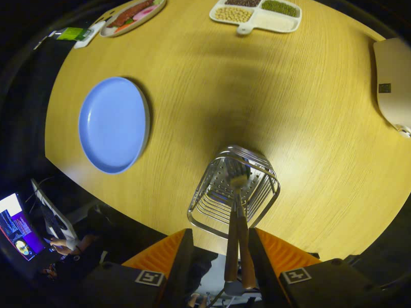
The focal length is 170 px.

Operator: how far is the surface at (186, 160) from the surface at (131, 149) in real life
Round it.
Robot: 11 cm
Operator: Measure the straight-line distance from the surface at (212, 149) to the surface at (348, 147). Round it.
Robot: 22 cm
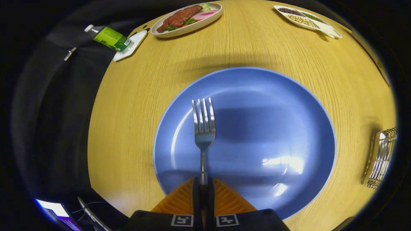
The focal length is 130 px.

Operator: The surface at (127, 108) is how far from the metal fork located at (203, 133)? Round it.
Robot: 20 cm
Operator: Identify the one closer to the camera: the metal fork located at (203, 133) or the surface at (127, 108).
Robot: the metal fork located at (203, 133)
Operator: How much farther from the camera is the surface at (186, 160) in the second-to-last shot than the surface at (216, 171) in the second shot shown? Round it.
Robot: 14 cm
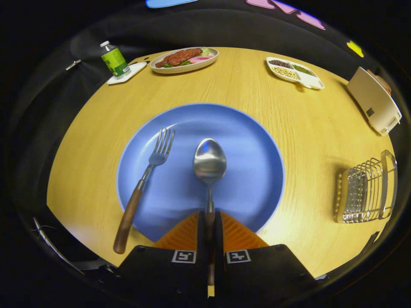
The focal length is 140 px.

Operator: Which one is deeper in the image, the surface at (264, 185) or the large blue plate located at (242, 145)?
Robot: the large blue plate located at (242, 145)
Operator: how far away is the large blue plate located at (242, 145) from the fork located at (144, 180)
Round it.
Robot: 14 cm
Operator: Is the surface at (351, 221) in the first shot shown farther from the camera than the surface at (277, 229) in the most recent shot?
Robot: yep
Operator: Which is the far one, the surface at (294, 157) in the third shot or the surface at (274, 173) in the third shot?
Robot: the surface at (294, 157) in the third shot
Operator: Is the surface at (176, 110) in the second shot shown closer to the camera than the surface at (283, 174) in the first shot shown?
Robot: yep
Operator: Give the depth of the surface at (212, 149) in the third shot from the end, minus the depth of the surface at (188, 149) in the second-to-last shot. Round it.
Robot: 10 cm
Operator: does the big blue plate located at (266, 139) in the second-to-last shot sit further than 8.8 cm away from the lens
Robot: yep
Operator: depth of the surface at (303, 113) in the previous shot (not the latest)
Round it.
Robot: 12 cm
